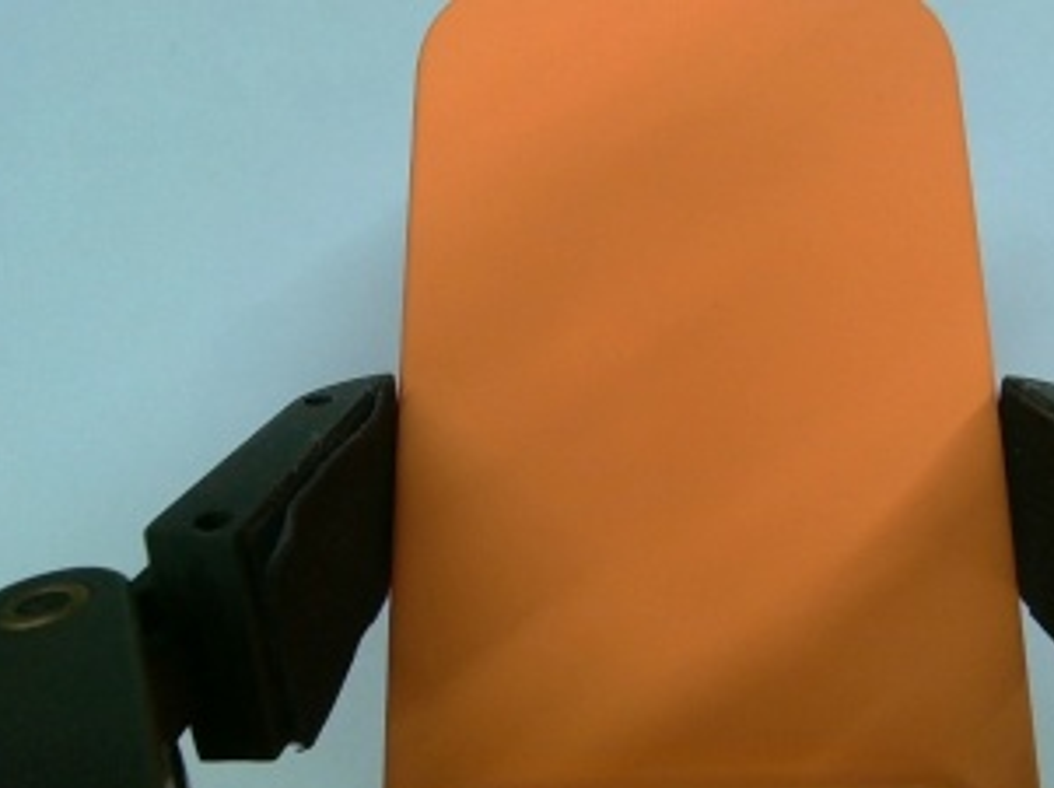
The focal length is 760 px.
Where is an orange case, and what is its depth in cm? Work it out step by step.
Pixel: (705, 656)
Edges: (404, 420), (996, 420)
Size in the image = 996 - 404 = 592 px
Real size: about 6.7 cm
Distance = focal length * real size / size in the image = 760 * 6.7 / 592 = 8.6 cm
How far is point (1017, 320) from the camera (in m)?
0.185
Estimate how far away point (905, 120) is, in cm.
9.2
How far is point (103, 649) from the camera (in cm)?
5.8
